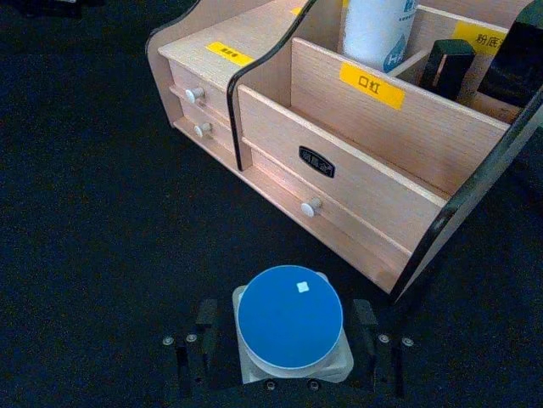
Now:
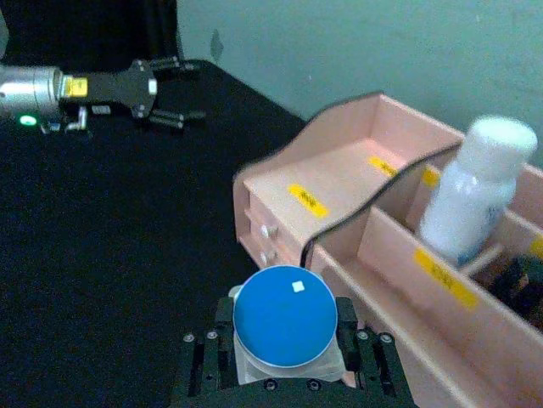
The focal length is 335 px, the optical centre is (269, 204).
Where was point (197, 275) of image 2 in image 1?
[134, 165]
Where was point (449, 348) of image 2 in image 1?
[387, 162]
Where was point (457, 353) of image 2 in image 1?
[395, 164]
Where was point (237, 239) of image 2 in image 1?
[171, 124]
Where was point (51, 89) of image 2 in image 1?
out of view
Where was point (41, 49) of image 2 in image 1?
out of view
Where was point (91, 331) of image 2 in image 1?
[30, 235]
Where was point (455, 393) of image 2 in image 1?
[386, 171]
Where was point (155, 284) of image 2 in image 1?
[91, 181]
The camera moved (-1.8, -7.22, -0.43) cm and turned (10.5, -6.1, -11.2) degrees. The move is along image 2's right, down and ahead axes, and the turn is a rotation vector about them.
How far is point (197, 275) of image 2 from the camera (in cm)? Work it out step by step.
Match in image 1: (134, 165)
Lens distortion: small
Corrected for the turn = (134, 165) rotated by (-10.5, 6.1, 11.2) degrees = (179, 206)
Parallax in y = 206 - 275 = -69 px
Pixels from centre = 206 - 204 = 2 px
Depth = (focal length * move down - pixels from centre * move ahead) / parallax = (335 * (-7.22) - 2 * (-0.43)) / (-69) = (-2418.7 - (-0.86)) / (-69) = -2417.84 / (-69) = 35.0 cm
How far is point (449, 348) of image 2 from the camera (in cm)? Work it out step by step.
Match in image 1: (387, 162)
Lens distortion: small
Corrected for the turn = (387, 162) rotated by (-10.5, 6.1, 11.2) degrees = (429, 251)
Parallax in y = 251 - 348 = -97 px
Pixels from centre = 251 - 204 = 47 px
Depth = (focal length * move down - pixels from centre * move ahead) / parallax = (335 * (-7.22) - 47 * (-0.43)) / (-97) = (-2418.7 - (-20.21)) / (-97) = -2398.49 / (-97) = 24.7 cm
